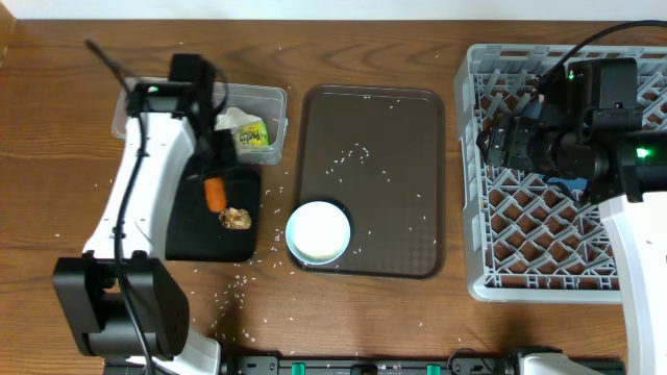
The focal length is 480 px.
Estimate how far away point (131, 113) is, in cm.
53.3
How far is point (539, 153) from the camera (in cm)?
57.2
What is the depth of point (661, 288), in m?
0.399
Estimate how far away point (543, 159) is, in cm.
56.7
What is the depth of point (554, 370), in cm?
59.3
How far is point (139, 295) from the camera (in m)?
0.424
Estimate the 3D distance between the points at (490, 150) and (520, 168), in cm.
4.4
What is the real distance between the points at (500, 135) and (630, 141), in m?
0.190
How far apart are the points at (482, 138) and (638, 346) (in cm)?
33.9
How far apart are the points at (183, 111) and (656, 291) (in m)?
0.490
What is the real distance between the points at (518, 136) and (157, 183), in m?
0.427
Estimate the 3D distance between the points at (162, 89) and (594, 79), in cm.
46.9
